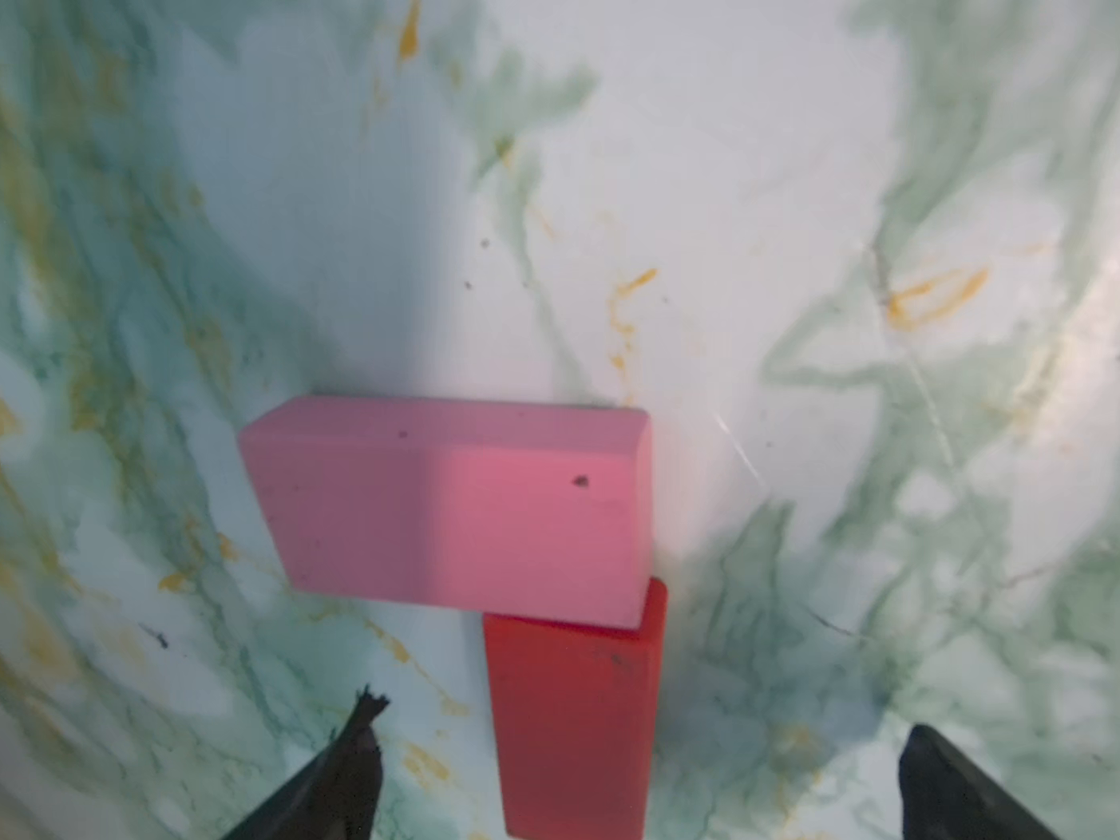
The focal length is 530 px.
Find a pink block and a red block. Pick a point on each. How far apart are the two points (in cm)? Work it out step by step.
Pink block: pixel (451, 505), depth ≈ 7.8 cm
Red block: pixel (573, 729), depth ≈ 9.7 cm
Difference across the image ≈ 4.3 cm
Depth difference = 9.7 − 7.8 = 1.9 cm
Straight-line distance = √(difference across the image² + depth difference²) = √(4.3² + 1.9²) = 4.7 cm
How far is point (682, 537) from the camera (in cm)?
9.2
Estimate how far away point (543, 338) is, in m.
0.080
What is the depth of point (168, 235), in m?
0.084
